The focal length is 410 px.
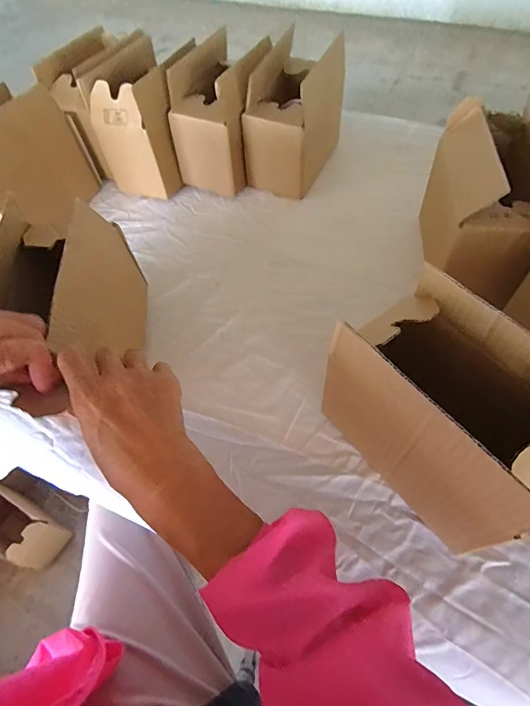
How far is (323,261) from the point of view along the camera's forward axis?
55.0cm

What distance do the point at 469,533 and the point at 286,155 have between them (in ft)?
1.716

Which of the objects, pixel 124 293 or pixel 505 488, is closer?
pixel 505 488

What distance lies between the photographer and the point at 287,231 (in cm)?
59.4

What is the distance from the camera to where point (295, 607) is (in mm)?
223

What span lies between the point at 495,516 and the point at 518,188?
0.399 meters

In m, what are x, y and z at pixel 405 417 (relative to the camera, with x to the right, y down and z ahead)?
(0.096, 0.044, 0.281)

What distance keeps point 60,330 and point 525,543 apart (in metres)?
0.437

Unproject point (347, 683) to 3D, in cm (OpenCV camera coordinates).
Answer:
(4.1, 16.6, 20.6)

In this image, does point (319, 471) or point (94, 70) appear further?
point (94, 70)

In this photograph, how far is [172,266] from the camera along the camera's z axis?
0.567m

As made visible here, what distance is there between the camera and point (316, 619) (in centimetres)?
22.0

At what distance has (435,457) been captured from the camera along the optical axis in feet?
0.906

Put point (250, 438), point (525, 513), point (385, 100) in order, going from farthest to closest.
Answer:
point (385, 100)
point (250, 438)
point (525, 513)

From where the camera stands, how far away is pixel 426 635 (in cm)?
32.8

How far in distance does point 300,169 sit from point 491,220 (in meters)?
0.298

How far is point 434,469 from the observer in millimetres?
286

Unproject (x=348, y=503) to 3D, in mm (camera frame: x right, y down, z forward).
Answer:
(77, 139, 380)

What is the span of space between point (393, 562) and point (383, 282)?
1.039 feet

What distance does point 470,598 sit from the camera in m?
0.335

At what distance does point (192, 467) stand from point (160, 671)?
309mm

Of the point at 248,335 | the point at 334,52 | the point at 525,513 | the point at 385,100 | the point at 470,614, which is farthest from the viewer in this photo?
the point at 385,100

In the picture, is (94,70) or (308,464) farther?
(94,70)
